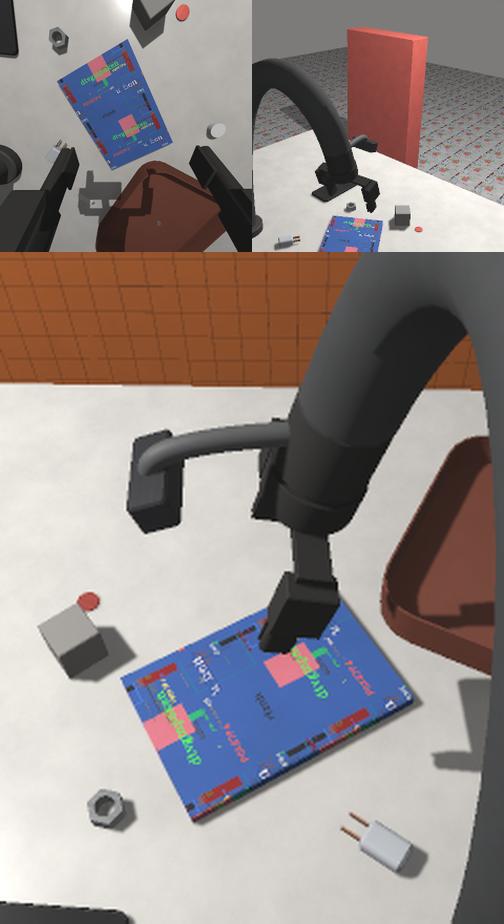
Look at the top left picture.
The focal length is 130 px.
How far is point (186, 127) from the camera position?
10.67 inches

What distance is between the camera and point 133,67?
221 millimetres

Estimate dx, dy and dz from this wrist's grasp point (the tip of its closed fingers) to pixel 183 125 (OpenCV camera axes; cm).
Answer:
(11.1, -2.7, 15.4)

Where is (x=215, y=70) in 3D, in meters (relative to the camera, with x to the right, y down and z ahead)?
(0.162, -0.101, 0.242)

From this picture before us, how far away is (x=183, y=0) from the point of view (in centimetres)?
20.9

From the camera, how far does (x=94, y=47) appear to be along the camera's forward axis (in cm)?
21.9

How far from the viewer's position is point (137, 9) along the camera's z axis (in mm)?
193

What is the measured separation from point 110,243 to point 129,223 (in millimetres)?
86

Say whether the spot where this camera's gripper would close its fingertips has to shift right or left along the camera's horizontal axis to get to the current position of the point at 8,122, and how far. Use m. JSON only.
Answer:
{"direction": "left", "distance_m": 0.247}

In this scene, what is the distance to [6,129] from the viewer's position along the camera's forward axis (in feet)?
0.828

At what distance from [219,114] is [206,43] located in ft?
0.440

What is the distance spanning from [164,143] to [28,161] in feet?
0.980

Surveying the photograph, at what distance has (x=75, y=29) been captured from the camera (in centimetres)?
21.0

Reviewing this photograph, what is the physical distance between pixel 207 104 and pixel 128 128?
161 millimetres

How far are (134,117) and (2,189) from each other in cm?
35.8

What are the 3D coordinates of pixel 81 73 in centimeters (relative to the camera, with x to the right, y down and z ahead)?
(-7.7, -9.1, 22.0)

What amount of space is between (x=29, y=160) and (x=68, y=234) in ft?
0.781

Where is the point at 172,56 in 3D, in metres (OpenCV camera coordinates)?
(0.081, -0.123, 0.231)

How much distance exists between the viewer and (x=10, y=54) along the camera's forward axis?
8.20 inches

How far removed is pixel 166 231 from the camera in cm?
35.0
